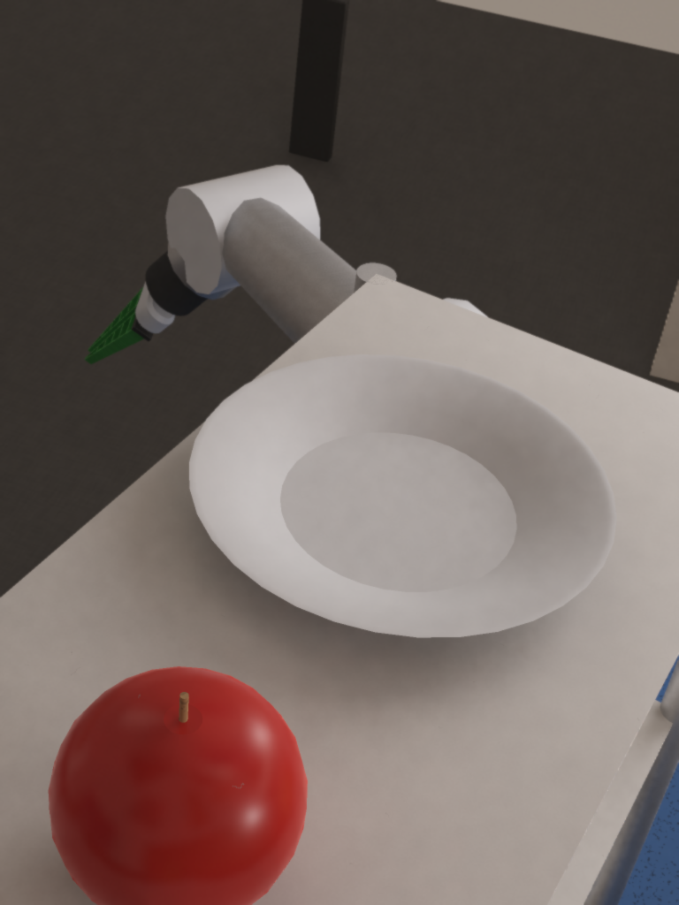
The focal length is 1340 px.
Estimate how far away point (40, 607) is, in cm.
49.7
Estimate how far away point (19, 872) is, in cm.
41.2
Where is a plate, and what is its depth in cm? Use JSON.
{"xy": [402, 496], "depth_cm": 56.2}
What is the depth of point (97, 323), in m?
3.161
